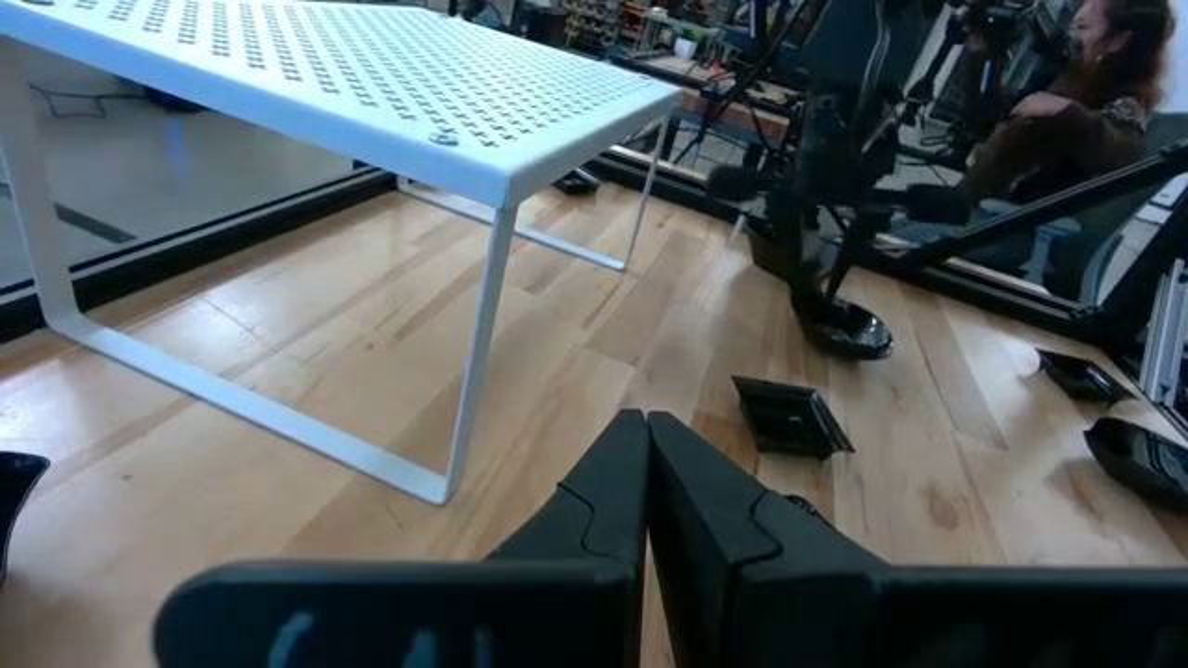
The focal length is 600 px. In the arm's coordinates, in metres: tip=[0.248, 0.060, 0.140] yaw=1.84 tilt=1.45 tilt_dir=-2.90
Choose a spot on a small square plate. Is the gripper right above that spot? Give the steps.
Small square plate: at (791, 416)
Where the gripper would land: below the picture
Offset right in the picture: about 0.139 m
Offset up in the picture: about 0.222 m
Picture right, in the arm's axes = (cos(yaw), sin(yaw)) = (cos(1.84), sin(1.84)) = (-0.266, 0.964)
Picture up, in the arm's axes = (-sin(yaw), cos(yaw)) = (-0.964, -0.266)
Move = offset right * picture right + offset up * picture up = 0.139 * (-0.266, 0.964) + 0.222 * (-0.964, -0.266) = (-0.251, 0.075) m
New position = tip + move = (0.248, 0.060) + (-0.251, 0.075) = (-0.003, 0.135) m
Distance to move = sqrt((-0.251)^2 + 0.075^2) = 0.262 m
Lined up (within 0.02 m)? 0.262 >= 0.02, so no
